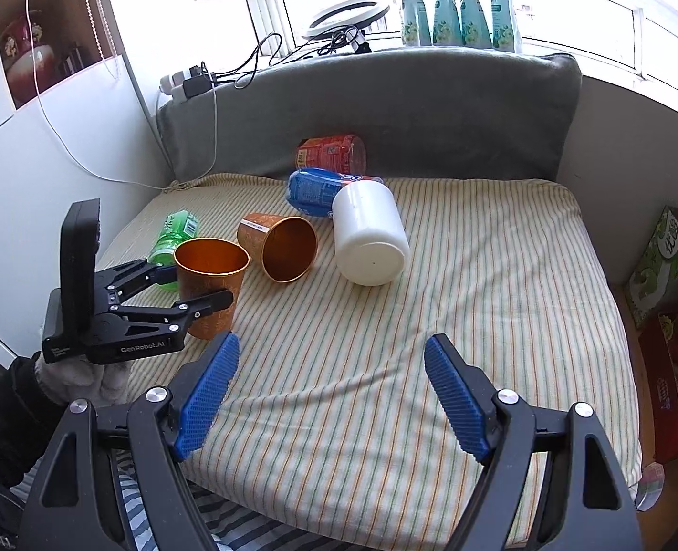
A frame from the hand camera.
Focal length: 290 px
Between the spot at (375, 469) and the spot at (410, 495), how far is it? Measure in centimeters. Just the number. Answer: 3.3
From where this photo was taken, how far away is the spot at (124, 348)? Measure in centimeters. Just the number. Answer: 15.8
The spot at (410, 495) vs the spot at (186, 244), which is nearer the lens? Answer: spot at (410, 495)
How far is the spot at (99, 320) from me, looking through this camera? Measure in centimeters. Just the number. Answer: 16.2
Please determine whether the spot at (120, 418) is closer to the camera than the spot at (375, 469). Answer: yes
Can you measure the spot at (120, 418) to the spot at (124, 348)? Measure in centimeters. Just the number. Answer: 12.8
